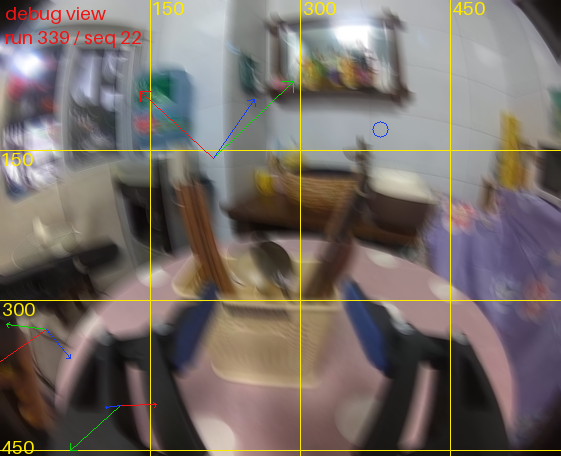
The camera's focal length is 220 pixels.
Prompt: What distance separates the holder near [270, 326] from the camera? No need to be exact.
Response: 17 centimetres or so.

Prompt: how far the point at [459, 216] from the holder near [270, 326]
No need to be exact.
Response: The distance is about 72 centimetres.

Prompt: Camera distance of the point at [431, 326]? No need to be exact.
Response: Depth: 28 centimetres.

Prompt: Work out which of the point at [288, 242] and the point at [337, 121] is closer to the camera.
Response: The point at [288, 242] is in front.

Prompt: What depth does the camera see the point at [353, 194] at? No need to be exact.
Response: Roughly 21 centimetres from the viewpoint.

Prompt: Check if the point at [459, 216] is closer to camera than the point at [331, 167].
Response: Yes.

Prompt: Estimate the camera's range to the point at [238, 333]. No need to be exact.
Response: Roughly 18 centimetres.

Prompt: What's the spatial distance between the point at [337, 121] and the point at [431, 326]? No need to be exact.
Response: Looks like 104 centimetres.

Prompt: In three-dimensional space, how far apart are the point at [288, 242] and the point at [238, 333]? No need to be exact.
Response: Somewhere around 42 centimetres.

